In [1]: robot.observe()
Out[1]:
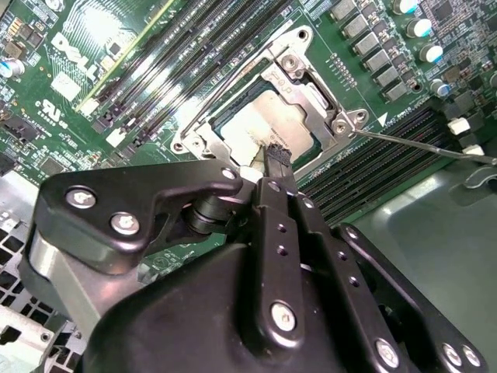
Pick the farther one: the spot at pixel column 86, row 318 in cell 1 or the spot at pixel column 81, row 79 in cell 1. the spot at pixel column 81, row 79 in cell 1
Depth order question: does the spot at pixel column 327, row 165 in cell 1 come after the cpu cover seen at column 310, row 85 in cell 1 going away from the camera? yes
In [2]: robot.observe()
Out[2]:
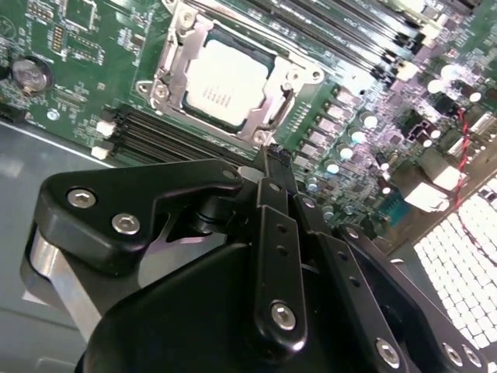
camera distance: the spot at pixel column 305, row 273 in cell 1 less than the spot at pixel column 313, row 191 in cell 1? yes
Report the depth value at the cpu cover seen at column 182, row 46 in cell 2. around 17.5 centimeters
